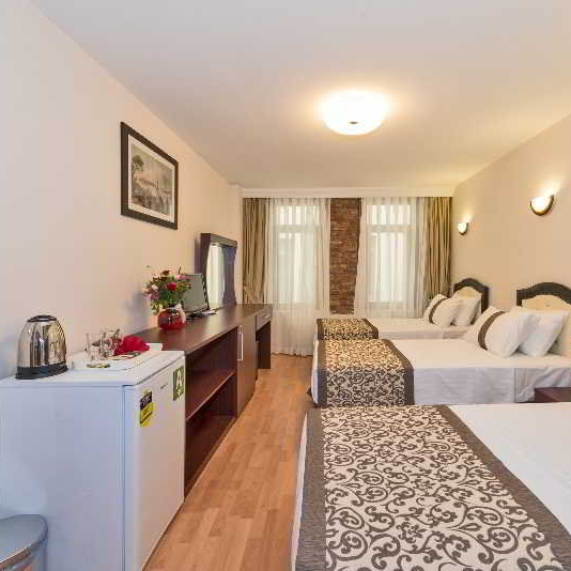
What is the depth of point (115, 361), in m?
1.688
